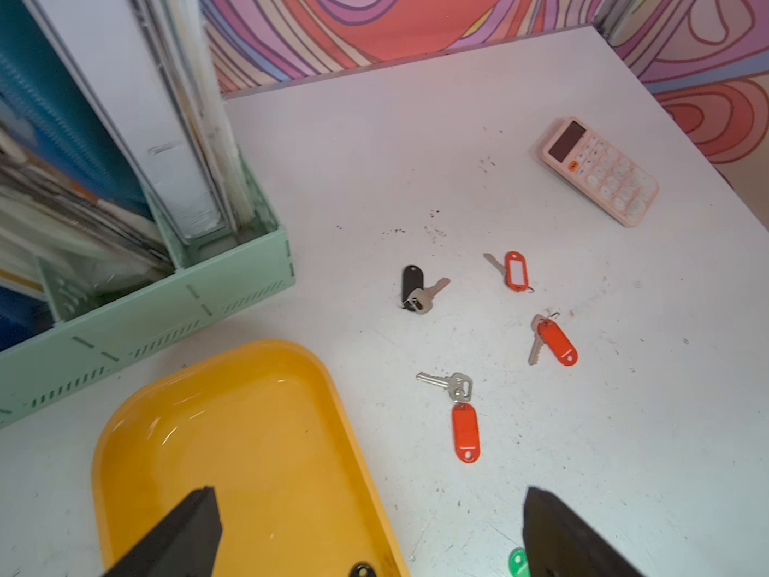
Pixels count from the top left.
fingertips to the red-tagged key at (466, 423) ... 259 mm
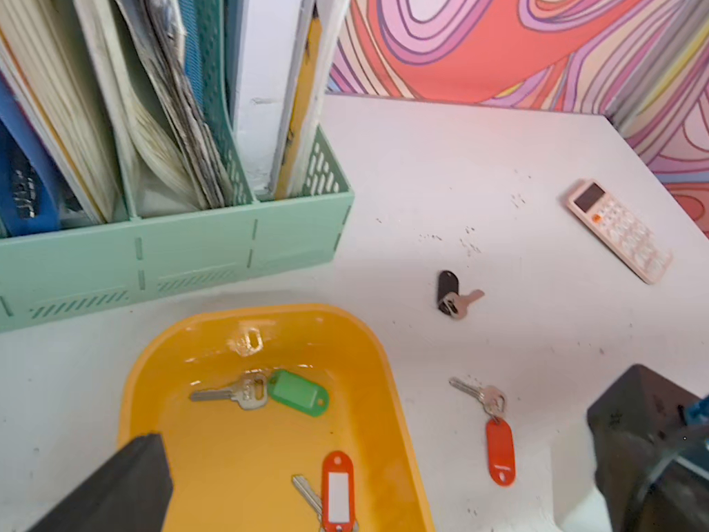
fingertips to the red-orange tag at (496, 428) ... 331 mm
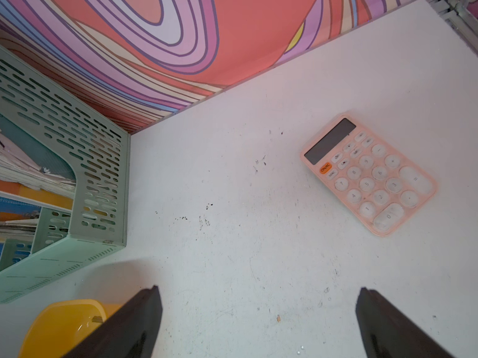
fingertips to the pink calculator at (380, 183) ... 214 mm
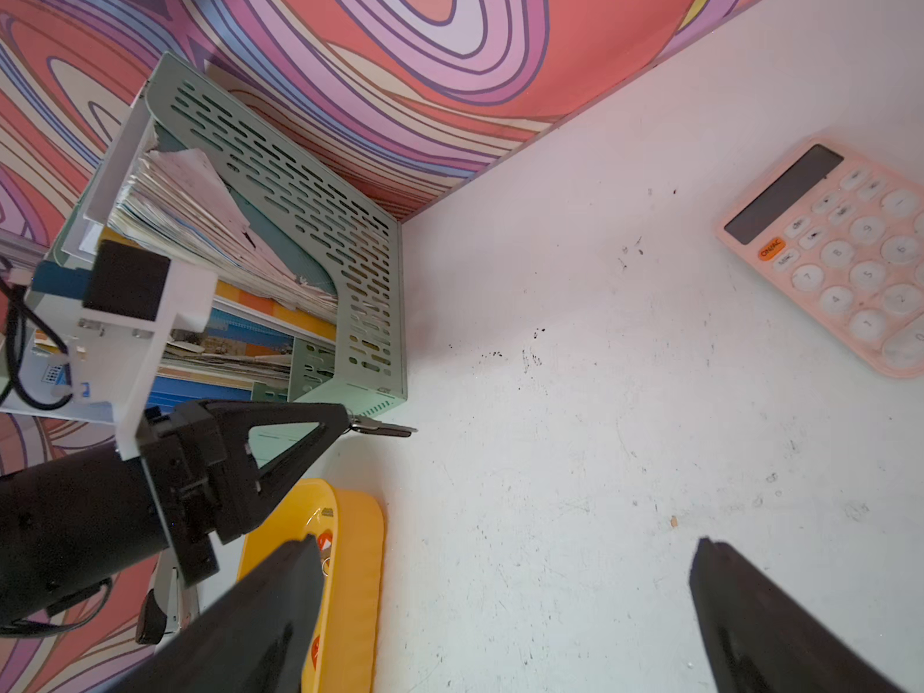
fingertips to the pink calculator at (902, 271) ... 275 mm
